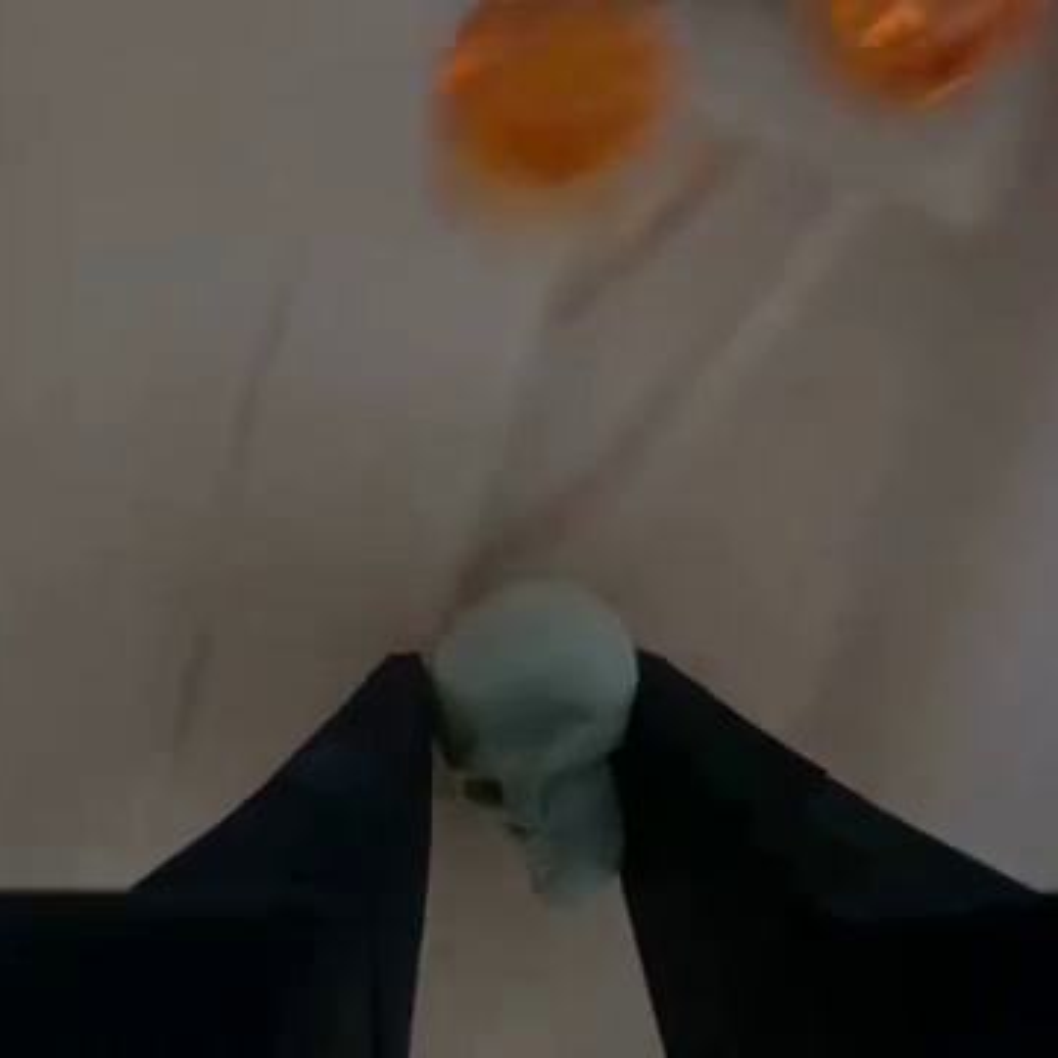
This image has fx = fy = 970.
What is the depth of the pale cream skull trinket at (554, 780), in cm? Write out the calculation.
True size ≈ 3.3 cm
Opposite edges: (519, 582), (575, 897)
Size in the image = √((575 − 519)² + (897 − 582)²) = 320 px
Distance from the camera = focal length × true size ÷ size in the image = 970 × 3.3 ÷ 320 = 10.0 cm
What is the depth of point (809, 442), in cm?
11.3
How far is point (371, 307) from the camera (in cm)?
10.9
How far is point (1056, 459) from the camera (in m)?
0.12
